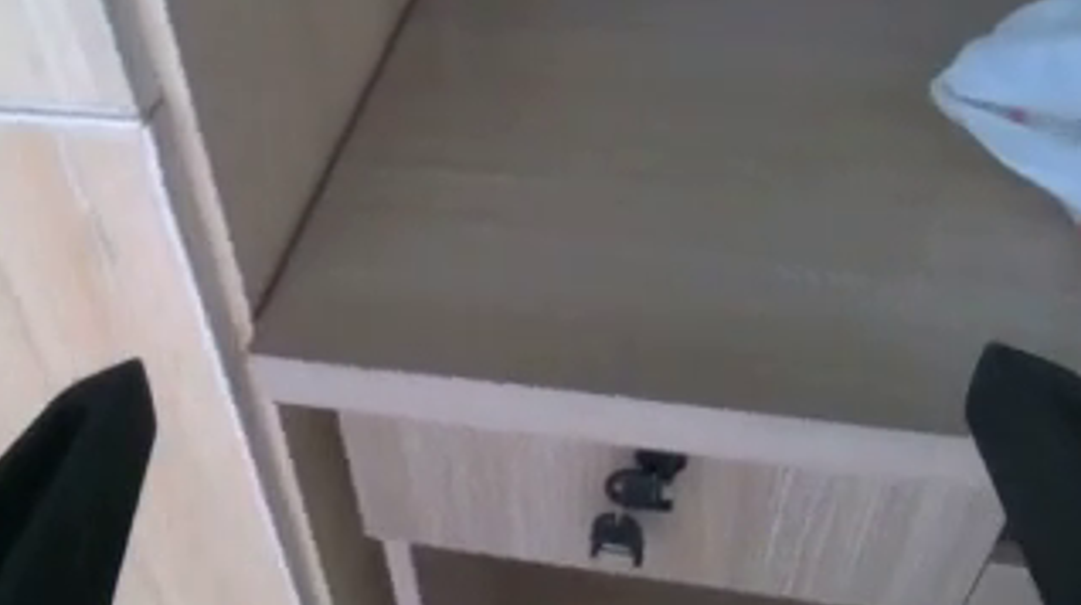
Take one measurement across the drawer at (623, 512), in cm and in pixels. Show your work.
True size ≈ 27.6 cm
Opposite edges: (358, 482), (986, 555)
Size in the image = √((986 - 358)² + (555 - 482)²) = 632 px
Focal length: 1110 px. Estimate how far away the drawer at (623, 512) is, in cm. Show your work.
Depth = focal length × true size / size in the image = 1110 × 27.6 / 632 = 48.5 cm
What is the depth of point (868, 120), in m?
0.521
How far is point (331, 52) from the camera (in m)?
0.505
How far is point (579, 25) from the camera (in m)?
0.581
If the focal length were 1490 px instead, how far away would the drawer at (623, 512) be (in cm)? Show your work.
Depth = focal length × true size / size in the image = 1490 × 27.6 / 632 = 65.1 cm
